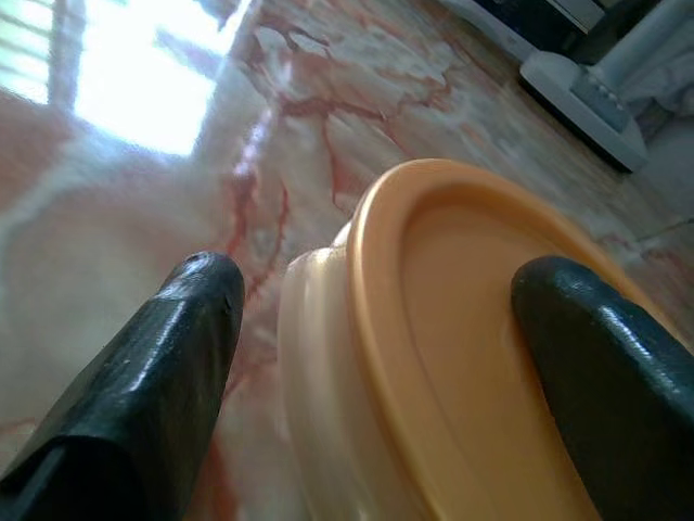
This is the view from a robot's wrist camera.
Q1. How far does the camera sit from the spot at 612,300 in cm? Number only.
A1. 8

Q2. How far does the camera sit from the spot at 619,204 in cm? Number only.
A2. 49

Q3. I'd like the distance from the camera to the spot at 10,137. Report lengths in cm. Number only.
A3. 13

Q4. If I'm looking through this camera, how far away is the spot at 85,339 in cm? Number only.
A4. 10

Q5. If I'm looking through this camera, how far away is the spot at 644,334 in cm? Number only.
A5. 7

Q6. is the spot at 251,392 nearer to camera compared to the spot at 326,289
A6. Nope.

Q7. Can you measure the spot at 85,339 to the spot at 644,334 in cm? Number only.
A7. 11

Q8. Compute the norm of the vector from the spot at 10,137 to the spot at 612,300. Report lengths in cm. Number only.
A8. 16

